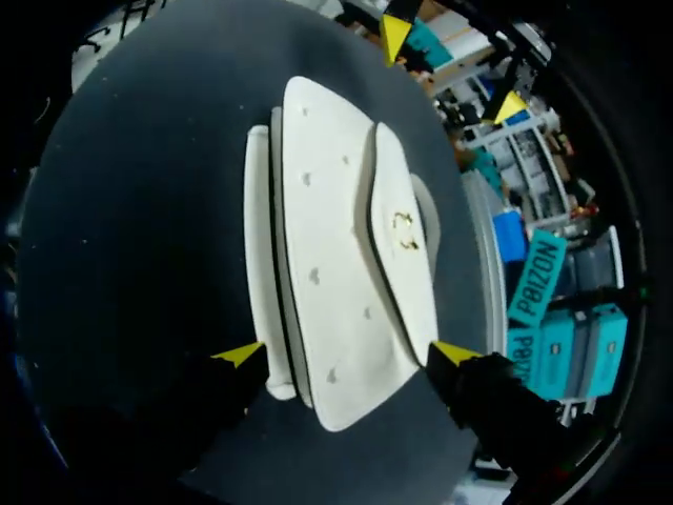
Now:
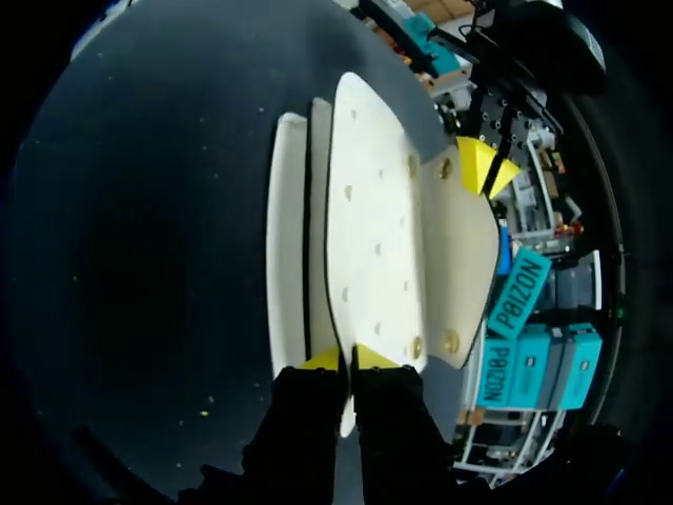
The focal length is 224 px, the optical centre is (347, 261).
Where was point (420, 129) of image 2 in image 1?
[410, 117]
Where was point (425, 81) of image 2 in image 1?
[424, 80]
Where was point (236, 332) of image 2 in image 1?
[215, 287]
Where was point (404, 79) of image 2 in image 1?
[391, 73]
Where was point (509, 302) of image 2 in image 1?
[528, 288]
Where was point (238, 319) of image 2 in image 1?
[218, 274]
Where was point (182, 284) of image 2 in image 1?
[171, 242]
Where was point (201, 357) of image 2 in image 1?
[182, 307]
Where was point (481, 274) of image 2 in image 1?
moved
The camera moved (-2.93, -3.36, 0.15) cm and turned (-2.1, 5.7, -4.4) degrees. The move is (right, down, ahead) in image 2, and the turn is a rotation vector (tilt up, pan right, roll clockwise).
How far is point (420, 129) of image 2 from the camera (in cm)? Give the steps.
Same point in image 1: (410, 117)
Lens distortion: too large to triangulate
Estimated depth ~ 35.4 cm
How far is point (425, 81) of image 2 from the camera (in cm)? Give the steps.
Same point in image 1: (424, 80)
Lens distortion: too large to triangulate
Estimated depth ~ 234.1 cm
